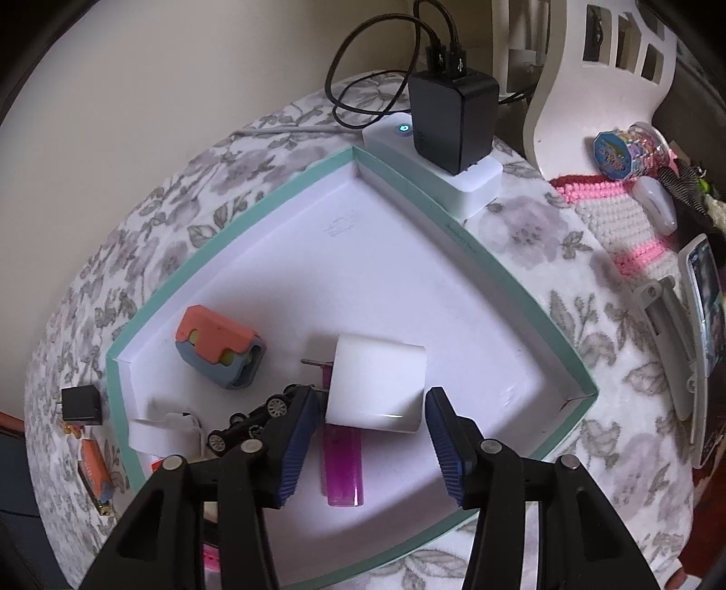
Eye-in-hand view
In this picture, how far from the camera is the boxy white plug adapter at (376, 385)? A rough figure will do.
Maybe 11 centimeters.
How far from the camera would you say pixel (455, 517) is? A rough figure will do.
I'd estimate 10 centimeters.
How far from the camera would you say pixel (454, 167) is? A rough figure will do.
The depth is 15 centimeters.
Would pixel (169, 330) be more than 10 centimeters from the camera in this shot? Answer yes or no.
yes
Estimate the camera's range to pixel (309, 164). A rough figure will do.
Somewhere near 22 centimeters.
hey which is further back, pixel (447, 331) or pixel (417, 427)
I think pixel (447, 331).
